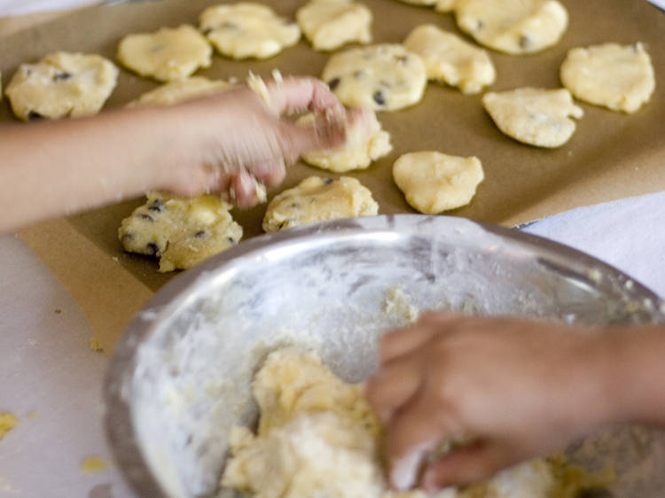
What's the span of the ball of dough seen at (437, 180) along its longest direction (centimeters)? Somewhere around 4.8 cm.
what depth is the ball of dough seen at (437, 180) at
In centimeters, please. Roughly 65.6 cm.
